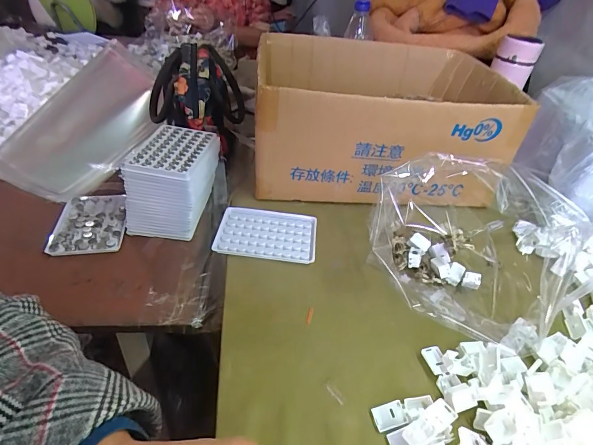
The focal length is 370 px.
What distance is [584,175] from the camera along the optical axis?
0.49 metres

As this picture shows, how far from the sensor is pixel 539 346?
385mm

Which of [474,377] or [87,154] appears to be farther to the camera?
[87,154]

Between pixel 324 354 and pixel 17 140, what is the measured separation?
2.219 ft

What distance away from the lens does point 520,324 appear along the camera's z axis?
40.1cm

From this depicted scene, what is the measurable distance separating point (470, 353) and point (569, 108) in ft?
1.36

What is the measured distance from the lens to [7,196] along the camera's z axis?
577mm

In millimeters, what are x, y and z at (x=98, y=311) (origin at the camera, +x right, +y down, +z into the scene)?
(-231, 104, 431)

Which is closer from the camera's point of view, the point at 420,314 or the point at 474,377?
the point at 474,377

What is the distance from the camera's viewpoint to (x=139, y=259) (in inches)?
19.93

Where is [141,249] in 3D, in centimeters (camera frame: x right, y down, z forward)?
(-21.9, 3.9, 52.2)

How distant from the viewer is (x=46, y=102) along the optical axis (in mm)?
699

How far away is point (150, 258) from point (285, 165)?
8.94 inches

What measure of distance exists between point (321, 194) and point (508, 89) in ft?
1.06

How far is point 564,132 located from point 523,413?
0.42 meters

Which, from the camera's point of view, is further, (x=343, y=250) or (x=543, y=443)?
(x=343, y=250)

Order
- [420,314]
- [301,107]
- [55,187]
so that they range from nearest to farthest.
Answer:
[420,314], [301,107], [55,187]

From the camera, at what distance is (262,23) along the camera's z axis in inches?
55.53

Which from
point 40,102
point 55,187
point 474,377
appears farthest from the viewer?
point 40,102

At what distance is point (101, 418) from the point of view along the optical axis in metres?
0.23

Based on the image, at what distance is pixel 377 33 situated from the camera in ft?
2.38

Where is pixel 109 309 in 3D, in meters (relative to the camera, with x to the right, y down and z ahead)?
(-0.220, 0.102, 0.434)

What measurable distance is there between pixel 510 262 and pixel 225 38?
36.50 inches
